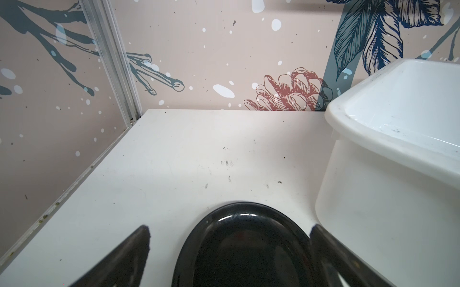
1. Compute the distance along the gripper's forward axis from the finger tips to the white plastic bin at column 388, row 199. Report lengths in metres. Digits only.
0.031
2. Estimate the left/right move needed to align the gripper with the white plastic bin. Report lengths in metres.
0.127 to the right
